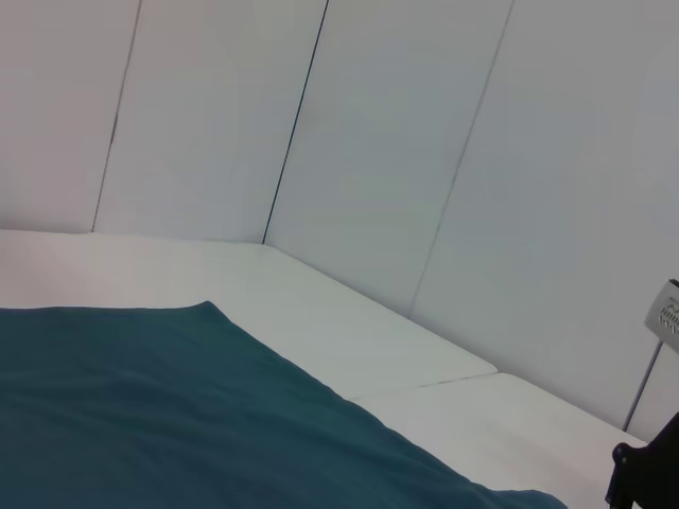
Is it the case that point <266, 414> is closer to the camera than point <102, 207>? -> yes
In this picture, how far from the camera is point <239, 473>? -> 507 millimeters
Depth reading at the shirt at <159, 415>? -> 557 millimeters
